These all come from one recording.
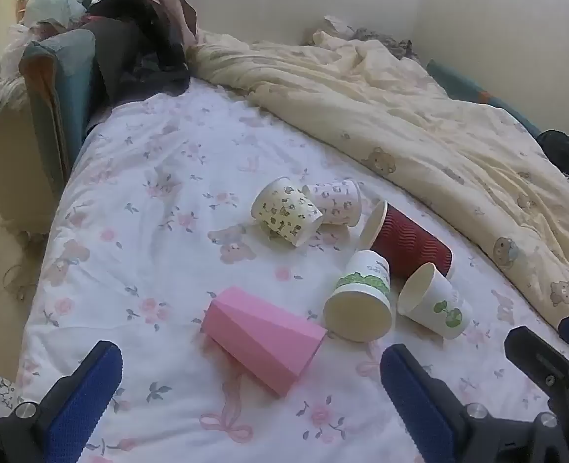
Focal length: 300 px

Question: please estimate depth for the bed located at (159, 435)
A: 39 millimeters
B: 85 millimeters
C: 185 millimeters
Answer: C: 185 millimeters

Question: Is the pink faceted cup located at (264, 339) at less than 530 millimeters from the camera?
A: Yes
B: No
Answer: A: Yes

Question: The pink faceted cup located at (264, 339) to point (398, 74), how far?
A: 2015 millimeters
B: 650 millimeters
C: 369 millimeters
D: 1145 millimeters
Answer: D: 1145 millimeters

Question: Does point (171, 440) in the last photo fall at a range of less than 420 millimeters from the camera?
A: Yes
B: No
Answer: A: Yes

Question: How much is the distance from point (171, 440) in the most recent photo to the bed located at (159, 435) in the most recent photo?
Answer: 11 millimeters

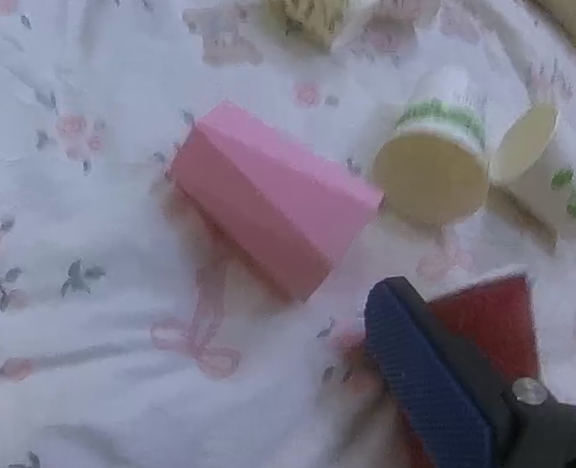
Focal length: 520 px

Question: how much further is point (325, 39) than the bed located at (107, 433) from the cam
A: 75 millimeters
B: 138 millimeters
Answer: B: 138 millimeters

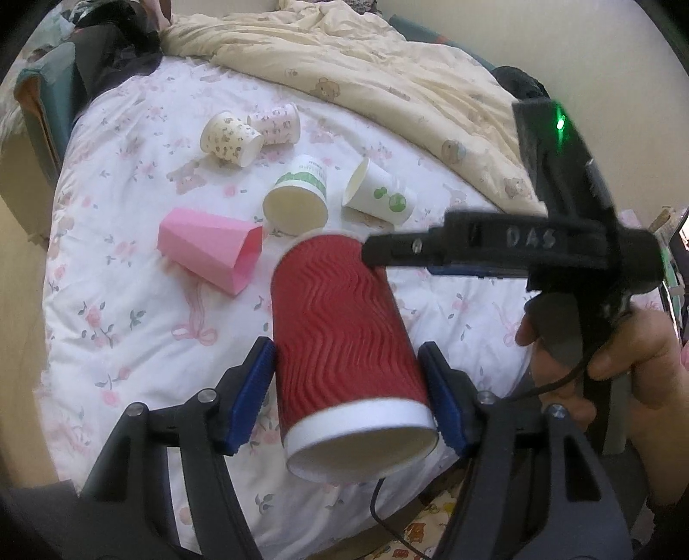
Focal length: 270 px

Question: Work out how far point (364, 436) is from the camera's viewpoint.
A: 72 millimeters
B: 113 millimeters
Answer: A: 72 millimeters

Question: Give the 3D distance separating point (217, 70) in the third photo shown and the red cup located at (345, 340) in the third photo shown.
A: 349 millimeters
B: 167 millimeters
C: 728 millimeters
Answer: C: 728 millimeters

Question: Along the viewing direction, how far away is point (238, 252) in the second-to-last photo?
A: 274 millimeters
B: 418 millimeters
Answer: A: 274 millimeters

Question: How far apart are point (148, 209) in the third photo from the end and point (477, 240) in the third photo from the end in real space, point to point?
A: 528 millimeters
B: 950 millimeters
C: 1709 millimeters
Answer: A: 528 millimeters

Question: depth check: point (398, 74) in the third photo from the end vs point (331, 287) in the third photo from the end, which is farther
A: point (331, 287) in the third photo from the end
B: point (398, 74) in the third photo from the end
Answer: B: point (398, 74) in the third photo from the end

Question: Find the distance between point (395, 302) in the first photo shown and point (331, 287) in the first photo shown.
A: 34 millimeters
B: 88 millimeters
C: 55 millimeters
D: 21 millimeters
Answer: B: 88 millimeters

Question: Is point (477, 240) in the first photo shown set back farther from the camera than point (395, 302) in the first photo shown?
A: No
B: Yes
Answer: B: Yes

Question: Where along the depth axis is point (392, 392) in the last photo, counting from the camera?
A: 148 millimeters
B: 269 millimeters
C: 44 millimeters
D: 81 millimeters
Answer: D: 81 millimeters

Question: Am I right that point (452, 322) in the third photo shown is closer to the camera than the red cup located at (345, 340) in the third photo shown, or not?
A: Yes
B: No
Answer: B: No

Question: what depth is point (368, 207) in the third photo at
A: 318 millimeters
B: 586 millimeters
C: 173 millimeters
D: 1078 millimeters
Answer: A: 318 millimeters

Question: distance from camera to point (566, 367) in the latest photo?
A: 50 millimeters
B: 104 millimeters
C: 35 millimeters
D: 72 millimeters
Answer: B: 104 millimeters

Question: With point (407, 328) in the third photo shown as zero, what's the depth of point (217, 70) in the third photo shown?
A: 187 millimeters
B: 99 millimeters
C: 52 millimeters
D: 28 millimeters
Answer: A: 187 millimeters

